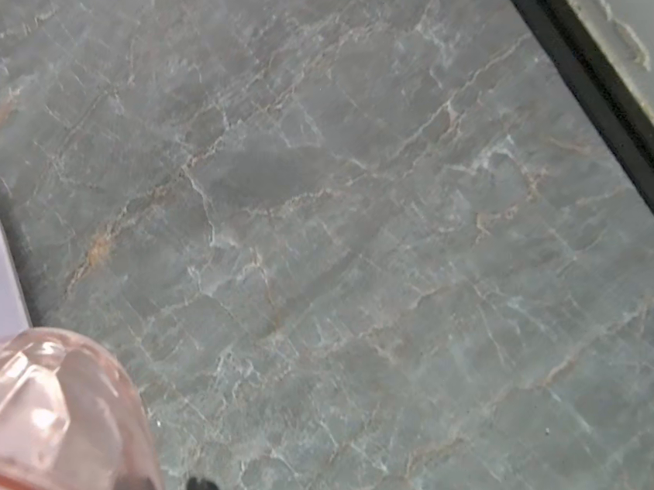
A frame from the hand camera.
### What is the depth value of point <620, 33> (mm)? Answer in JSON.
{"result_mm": 358}

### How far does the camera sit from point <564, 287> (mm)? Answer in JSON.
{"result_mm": 294}

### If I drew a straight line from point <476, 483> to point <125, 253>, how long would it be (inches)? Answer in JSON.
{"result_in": 7.6}

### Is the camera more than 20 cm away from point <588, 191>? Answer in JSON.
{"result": true}

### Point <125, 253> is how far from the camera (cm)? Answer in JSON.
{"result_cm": 26.1}

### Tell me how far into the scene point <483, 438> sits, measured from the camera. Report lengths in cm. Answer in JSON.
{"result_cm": 27.6}

